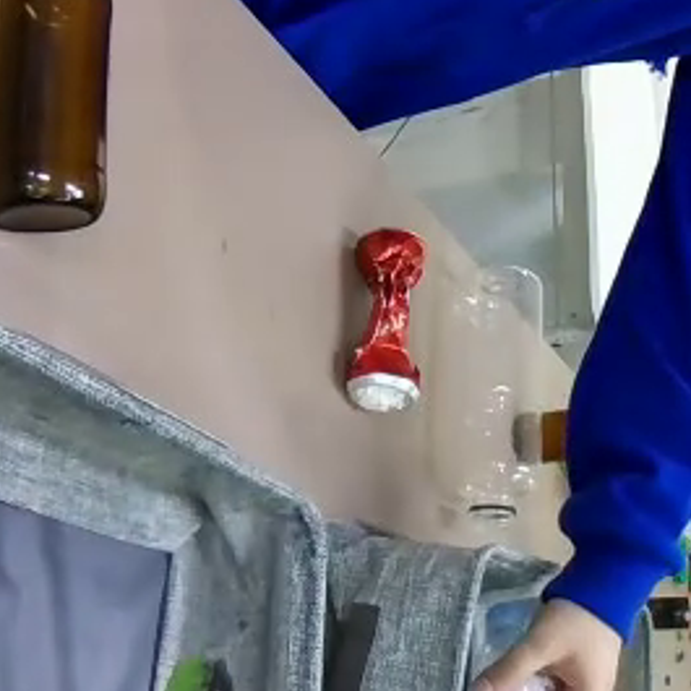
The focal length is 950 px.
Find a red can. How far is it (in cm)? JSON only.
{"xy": [387, 316], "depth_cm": 65.5}
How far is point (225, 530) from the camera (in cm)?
47.1
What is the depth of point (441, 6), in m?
0.603
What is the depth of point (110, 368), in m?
0.445
